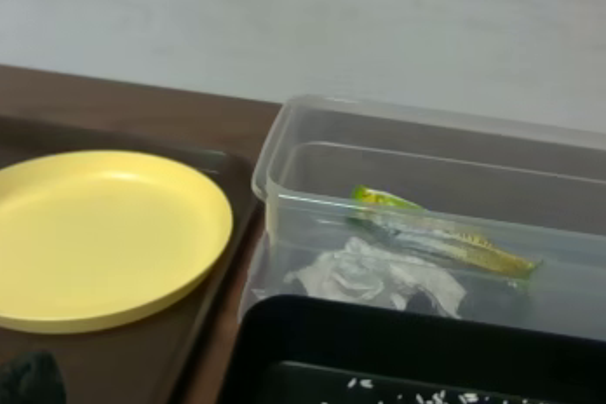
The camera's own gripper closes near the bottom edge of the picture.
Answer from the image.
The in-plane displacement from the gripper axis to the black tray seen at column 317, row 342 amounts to 0.007 metres left and 0.130 metres down.
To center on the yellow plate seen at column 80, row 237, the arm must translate left.
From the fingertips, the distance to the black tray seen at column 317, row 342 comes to 0.215 metres.
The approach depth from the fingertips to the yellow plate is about 0.257 metres.
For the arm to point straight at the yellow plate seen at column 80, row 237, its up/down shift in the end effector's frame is 0.115 metres down.
